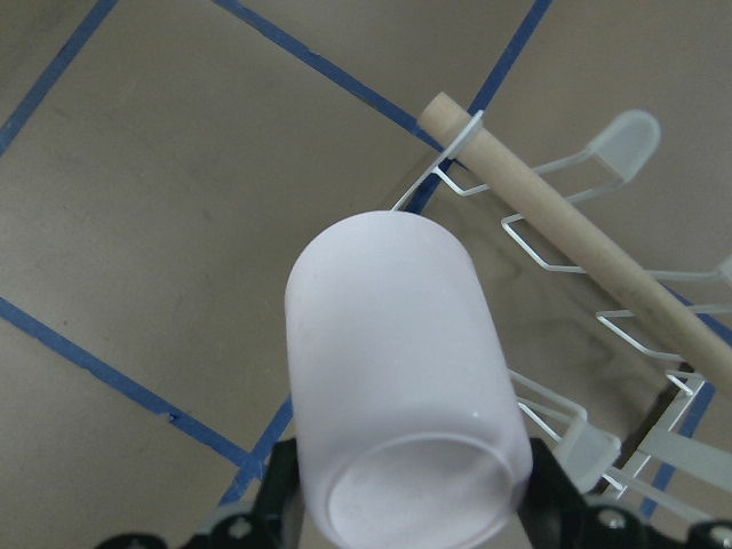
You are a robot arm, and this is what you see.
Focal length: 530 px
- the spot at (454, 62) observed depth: 0.36 m
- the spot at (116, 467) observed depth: 0.32 m
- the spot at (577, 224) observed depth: 0.17 m
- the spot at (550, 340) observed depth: 0.35 m
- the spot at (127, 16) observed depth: 0.34 m
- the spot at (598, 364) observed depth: 0.35 m
